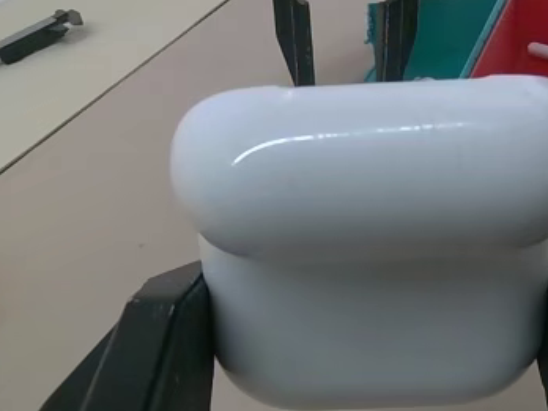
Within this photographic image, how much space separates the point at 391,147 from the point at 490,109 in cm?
1.2

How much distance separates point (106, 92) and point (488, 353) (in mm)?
372

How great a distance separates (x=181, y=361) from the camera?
2.98 inches

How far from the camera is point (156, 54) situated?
0.451 metres

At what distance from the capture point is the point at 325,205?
0.227 ft

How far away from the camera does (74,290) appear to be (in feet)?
0.778

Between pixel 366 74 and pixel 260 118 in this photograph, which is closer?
pixel 260 118

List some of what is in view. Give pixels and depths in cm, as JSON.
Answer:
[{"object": "glossy white pebble-shaped case", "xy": [385, 238], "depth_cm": 7.1}]

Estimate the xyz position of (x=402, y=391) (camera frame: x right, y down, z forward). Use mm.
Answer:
(18, 27, 87)

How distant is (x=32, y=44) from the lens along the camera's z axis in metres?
0.535

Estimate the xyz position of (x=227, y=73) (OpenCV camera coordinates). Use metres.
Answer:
(-0.028, -0.078, 0.382)

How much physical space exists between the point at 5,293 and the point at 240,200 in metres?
0.211

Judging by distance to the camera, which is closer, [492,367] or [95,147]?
[492,367]

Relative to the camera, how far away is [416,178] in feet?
0.224

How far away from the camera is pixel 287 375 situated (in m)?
0.088

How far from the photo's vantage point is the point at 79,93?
424 millimetres

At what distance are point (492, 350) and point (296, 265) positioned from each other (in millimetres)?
30
